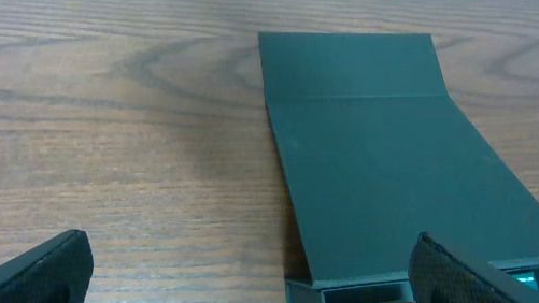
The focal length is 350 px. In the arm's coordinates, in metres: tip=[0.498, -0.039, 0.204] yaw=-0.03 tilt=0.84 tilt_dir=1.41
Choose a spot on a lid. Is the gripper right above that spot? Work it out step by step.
Lid: pixel (397, 173)
Where the gripper would land: (210, 260)
Error right in the picture ≈ 0.148 m
Error up in the picture ≈ 0.068 m
Picture right, in the arm's axes = (cos(yaw), sin(yaw)) = (cos(-0.03), sin(-0.03)) = (1.000, -0.030)
Picture up, in the arm's axes = (-sin(yaw), cos(yaw)) = (0.030, 1.000)
Move = error right * picture right + error up * picture up = 0.148 * (1.000, -0.030) + 0.068 * (0.030, 1.000) = (0.150, 0.064) m
Target = tip + move = (0.498, -0.039) + (0.150, 0.064) = (0.648, 0.025) m
Distance to move = sqrt(0.150^2 + 0.064^2) = 0.163 m
Lined up (within 0.02 m)? 0.163 >= 0.02, so no
